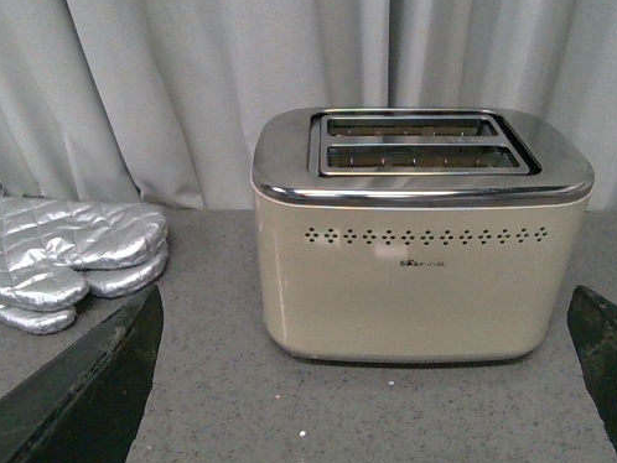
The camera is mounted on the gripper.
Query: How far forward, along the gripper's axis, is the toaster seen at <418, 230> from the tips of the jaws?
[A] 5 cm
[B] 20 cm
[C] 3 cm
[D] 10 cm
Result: [B]
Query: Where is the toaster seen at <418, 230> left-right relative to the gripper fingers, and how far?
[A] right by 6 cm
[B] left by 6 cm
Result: [A]
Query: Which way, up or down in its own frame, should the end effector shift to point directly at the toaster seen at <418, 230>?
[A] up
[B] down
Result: [B]
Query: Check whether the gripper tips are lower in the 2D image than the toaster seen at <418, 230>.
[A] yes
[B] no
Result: [A]
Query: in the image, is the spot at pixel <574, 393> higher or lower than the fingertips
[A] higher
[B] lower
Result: [B]
